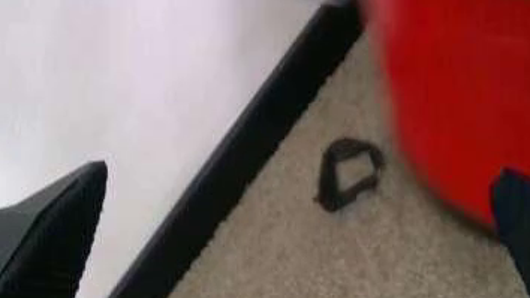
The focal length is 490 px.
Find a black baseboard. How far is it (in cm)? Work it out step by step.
Position in the image: (336, 26)
Opposite edges: (143, 250), (180, 278)
Apparent size = √((180 − 143)² + (278 − 250)²) = 46 px
Real size ≈ 4.4 cm
Depth = focal length × real size ÷ apparent size = 490 × 4.4 ÷ 46 = 46.9 cm
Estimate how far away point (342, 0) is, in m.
0.487
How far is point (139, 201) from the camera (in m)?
0.458
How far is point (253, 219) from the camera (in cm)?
47.0
